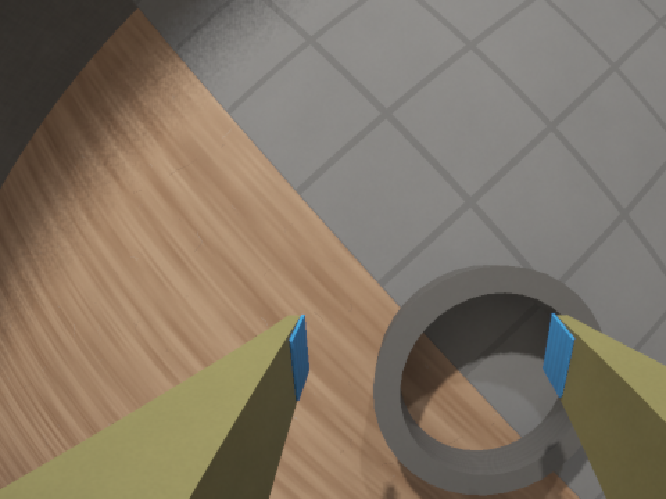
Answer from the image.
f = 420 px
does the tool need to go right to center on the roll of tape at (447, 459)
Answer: yep
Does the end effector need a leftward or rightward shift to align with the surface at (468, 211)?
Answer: right
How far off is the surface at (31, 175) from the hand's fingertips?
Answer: 0.247 meters
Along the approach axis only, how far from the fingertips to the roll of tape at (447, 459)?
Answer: 0.030 meters
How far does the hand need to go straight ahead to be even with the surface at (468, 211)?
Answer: 0.076 meters
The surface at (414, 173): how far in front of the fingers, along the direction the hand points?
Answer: 0.081 meters
